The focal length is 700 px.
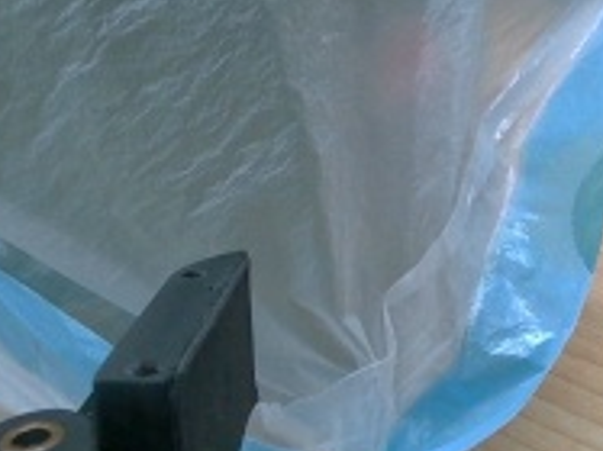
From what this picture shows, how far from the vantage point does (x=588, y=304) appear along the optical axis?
0.238m

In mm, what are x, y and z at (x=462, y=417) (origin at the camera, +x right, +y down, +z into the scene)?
(35, 42, 147)

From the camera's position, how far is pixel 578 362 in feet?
0.704

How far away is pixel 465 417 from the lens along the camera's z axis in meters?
0.147

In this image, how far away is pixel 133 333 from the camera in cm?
8.2

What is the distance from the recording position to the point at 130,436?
0.235 ft

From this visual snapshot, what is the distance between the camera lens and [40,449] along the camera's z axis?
0.068 meters

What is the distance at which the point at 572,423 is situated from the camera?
0.195 meters

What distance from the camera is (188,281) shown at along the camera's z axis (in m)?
0.097

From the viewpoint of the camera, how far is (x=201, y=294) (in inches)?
3.61
